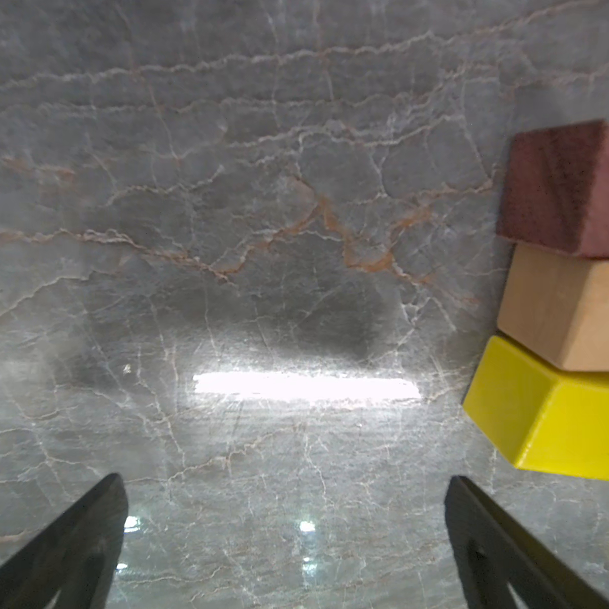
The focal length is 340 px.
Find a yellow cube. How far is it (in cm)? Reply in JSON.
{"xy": [606, 426], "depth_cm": 9.8}
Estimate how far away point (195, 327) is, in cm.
11.1
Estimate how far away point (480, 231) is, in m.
0.11
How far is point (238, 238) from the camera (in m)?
0.10
